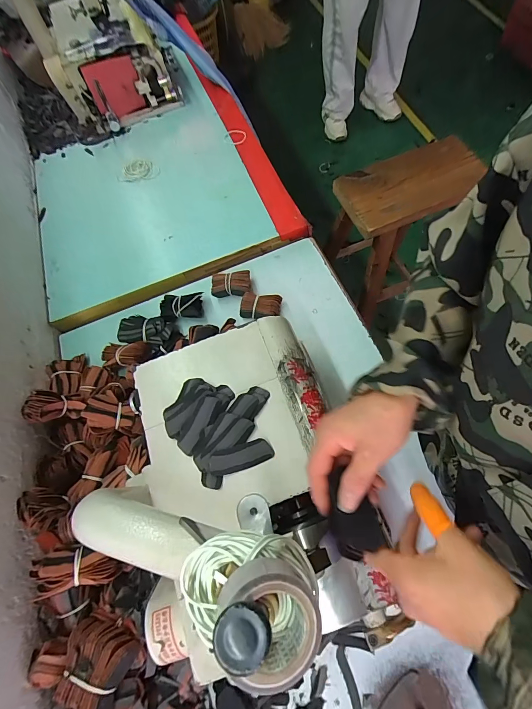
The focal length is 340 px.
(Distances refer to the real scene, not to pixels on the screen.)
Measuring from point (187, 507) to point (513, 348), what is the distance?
0.335 meters

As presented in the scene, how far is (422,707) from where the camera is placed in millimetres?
376

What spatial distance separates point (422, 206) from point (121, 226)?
0.683 metres

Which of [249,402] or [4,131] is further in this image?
[4,131]

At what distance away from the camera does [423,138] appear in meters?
1.876

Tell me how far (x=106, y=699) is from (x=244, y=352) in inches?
15.05

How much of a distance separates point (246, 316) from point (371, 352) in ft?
0.753

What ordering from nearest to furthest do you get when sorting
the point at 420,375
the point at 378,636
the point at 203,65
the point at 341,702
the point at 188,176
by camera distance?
the point at 420,375 < the point at 378,636 < the point at 341,702 < the point at 188,176 < the point at 203,65

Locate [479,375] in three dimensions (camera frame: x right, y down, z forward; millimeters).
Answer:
(163, 16, 251)

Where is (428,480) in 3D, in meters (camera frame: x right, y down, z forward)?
(0.221, 0.171, 0.448)

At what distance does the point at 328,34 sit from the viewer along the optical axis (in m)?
1.507

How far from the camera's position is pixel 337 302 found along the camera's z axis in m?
0.610

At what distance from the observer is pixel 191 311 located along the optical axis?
613mm

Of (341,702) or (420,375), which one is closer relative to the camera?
(420,375)

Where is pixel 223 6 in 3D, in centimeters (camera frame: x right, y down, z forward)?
(-22.5, -188.1, 185.1)

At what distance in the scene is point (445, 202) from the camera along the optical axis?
788mm

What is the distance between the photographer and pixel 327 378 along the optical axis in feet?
1.786

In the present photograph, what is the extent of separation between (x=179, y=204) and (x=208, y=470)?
58.3 cm

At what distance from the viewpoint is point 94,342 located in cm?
68.2

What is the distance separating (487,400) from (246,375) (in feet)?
0.852

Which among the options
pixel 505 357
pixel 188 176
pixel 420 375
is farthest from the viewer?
pixel 188 176

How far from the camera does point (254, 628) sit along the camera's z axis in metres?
0.130
